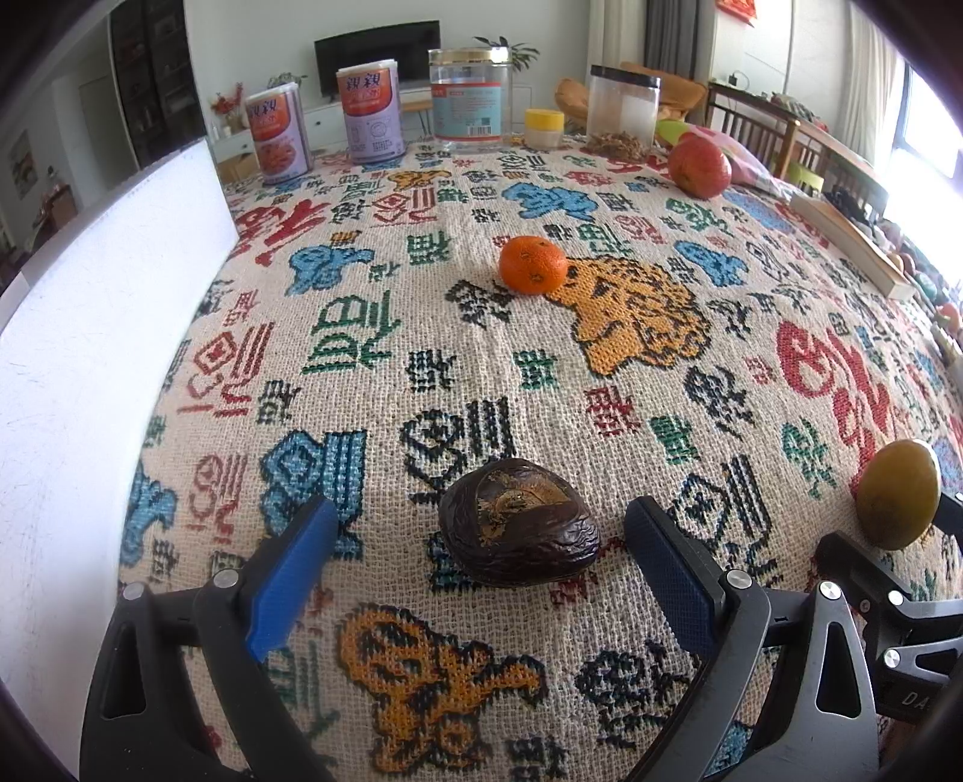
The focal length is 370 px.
1. After spinning the image half a turn, is the patterned cloth at <710, 362> on the right-hand side?
[1] no [2] yes
[1] no
2. Would the dark wrinkled fruit at <516, 525> need a longer hook than the small orange at <533, 267> to pull it in to the camera?
[1] yes [2] no
[2] no
3. If objects were handed over in order from the top of the image to the bottom, which of the dark wrinkled fruit at <516, 525> or the small orange at <533, 267> would be handed over last?
[1] the dark wrinkled fruit [2] the small orange
[1] the dark wrinkled fruit
4. If the lens is focused on the small orange at <533, 267>, should I tell the photographer to turn the focus farther or nearer to sharpen the dark wrinkled fruit at <516, 525>?
[1] nearer [2] farther
[1] nearer
